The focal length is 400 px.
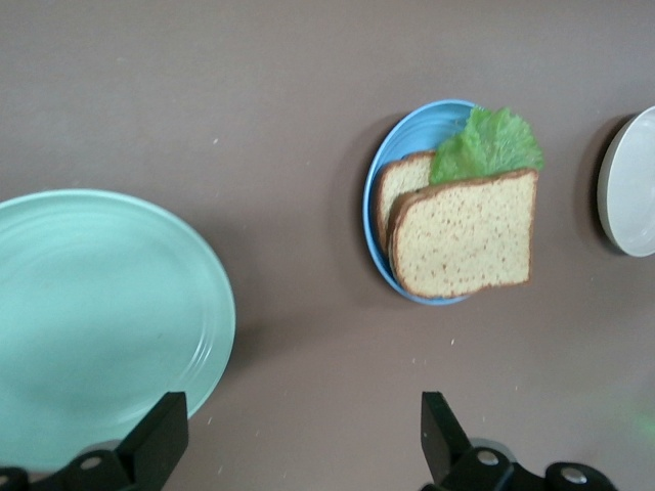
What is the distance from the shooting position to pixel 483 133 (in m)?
0.360

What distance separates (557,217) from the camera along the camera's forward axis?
49.2 cm

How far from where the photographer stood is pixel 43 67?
25.8cm

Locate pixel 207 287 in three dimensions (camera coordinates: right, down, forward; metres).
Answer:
(-0.097, 0.030, 0.311)

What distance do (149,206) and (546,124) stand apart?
0.433 m

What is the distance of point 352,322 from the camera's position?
0.393 m

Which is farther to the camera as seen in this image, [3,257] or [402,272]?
[402,272]

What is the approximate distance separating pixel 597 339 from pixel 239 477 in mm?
521

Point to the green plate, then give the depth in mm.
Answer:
[91,322], 290 mm

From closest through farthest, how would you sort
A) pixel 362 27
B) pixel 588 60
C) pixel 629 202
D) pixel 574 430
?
1. pixel 362 27
2. pixel 588 60
3. pixel 629 202
4. pixel 574 430

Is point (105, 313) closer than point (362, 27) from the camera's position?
Yes

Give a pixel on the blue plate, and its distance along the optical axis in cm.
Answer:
(415, 135), 37.6 cm

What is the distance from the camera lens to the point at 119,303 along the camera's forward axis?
0.295 metres

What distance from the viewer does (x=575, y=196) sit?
499 millimetres

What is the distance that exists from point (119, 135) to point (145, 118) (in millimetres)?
23

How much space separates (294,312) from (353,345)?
0.249ft

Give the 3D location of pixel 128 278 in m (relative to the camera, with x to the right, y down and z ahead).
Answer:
(-0.151, 0.022, 0.295)

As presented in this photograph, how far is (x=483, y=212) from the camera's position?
0.360 meters

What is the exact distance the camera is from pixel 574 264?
52.1cm

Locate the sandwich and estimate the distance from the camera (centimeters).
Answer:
[466,235], 36.4 centimeters

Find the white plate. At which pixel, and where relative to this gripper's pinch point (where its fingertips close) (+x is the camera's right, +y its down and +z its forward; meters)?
(629, 199), offset (0.419, -0.131, 0.373)
